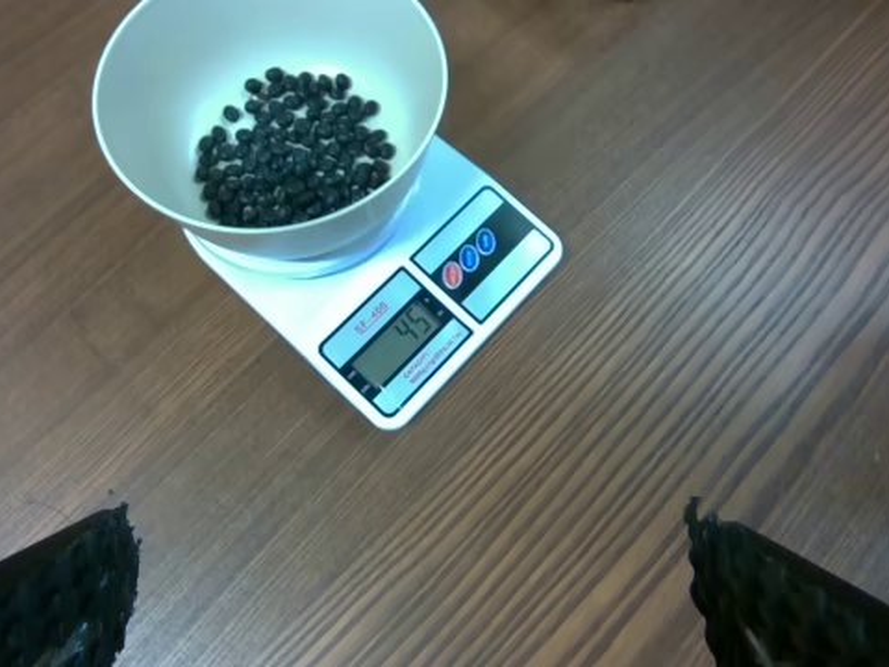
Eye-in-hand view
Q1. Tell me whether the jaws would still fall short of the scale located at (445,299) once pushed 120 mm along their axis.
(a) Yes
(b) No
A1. a

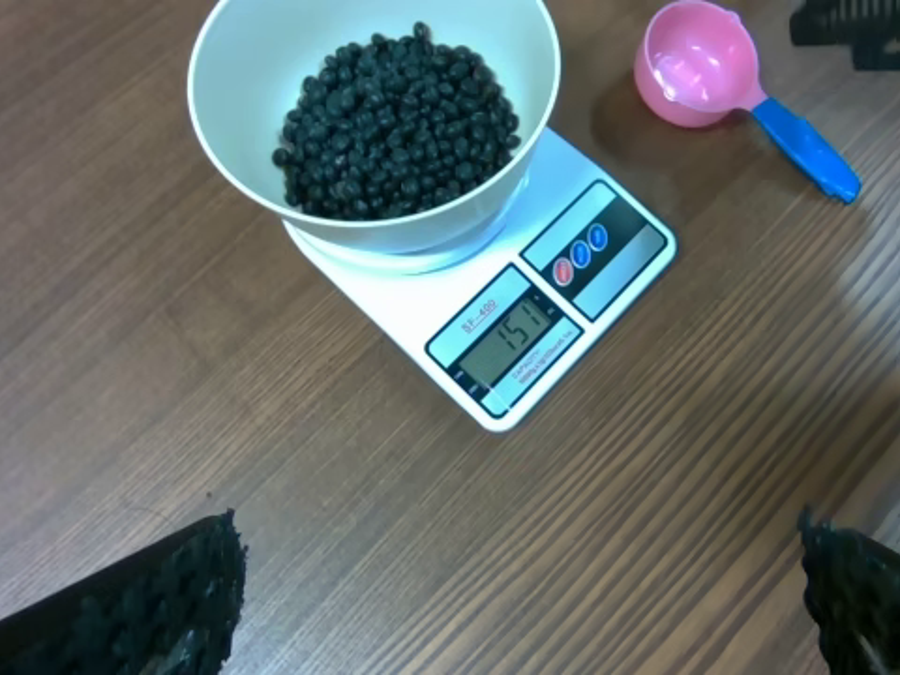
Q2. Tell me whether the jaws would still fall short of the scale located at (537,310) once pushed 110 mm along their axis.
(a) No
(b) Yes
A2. b

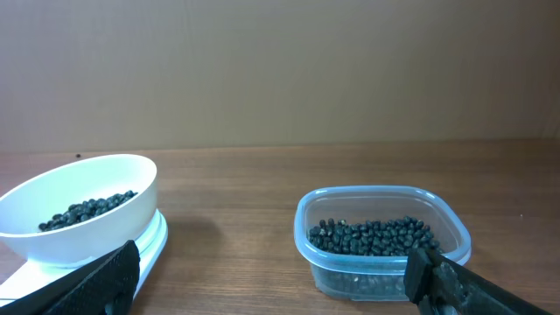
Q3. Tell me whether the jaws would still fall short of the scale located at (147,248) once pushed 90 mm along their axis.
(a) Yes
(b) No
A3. a

